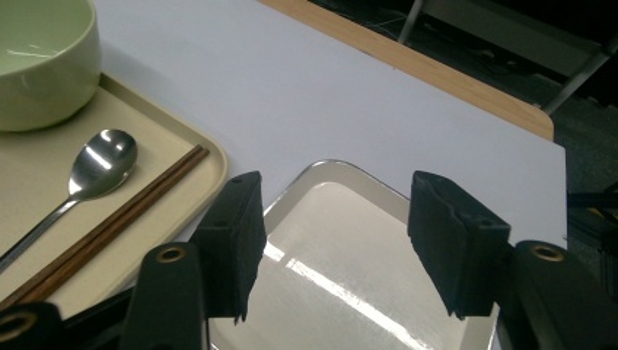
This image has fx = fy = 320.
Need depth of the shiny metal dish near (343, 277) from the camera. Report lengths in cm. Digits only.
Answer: 20
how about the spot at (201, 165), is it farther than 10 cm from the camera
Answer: Yep
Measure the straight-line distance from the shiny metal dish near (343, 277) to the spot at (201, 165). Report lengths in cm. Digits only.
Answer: 13
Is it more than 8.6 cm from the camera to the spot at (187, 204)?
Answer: Yep
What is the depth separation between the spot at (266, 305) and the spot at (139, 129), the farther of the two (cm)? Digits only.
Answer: 6
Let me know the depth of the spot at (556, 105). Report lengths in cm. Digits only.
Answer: 141
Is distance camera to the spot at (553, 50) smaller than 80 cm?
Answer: Nope
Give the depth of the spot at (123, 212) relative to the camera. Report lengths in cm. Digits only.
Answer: 19
